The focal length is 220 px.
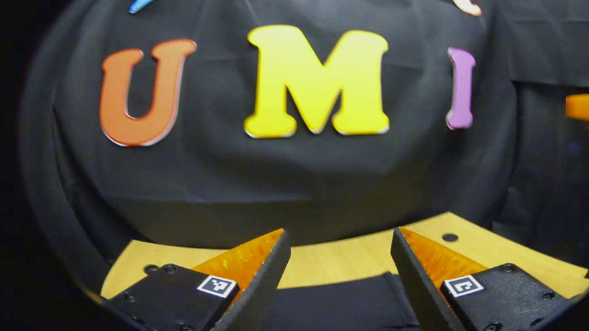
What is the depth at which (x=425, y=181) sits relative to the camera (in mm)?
567

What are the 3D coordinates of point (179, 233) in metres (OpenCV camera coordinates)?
(-0.329, 0.213, 0.509)

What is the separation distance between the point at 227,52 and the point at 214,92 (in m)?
0.11

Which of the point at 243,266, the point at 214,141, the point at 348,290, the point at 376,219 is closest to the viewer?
the point at 243,266

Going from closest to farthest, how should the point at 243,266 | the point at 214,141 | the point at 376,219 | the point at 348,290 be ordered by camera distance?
1. the point at 243,266
2. the point at 348,290
3. the point at 214,141
4. the point at 376,219

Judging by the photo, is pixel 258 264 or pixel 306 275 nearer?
pixel 258 264

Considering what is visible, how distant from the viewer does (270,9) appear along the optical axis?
406 mm

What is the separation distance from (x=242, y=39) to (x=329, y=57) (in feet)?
0.73

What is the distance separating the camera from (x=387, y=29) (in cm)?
45.0

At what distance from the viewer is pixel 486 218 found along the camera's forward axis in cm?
61.5

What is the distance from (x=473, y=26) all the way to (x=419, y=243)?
3.111 ft

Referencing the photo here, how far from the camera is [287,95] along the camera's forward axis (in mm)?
471

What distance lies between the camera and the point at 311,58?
1.475 ft

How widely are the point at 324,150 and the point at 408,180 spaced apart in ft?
0.91

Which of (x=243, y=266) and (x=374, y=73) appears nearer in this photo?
(x=243, y=266)

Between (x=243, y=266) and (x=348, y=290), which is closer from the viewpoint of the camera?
(x=243, y=266)

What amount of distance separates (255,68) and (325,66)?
165 millimetres

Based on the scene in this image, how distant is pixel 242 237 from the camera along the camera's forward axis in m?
0.55

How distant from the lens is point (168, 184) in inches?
18.51

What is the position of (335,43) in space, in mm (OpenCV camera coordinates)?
(87, -345, 449)

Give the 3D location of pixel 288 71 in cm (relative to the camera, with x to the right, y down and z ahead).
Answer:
(-2.2, -24.2, 45.1)

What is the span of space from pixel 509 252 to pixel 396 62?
68.4cm

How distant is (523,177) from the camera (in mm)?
496
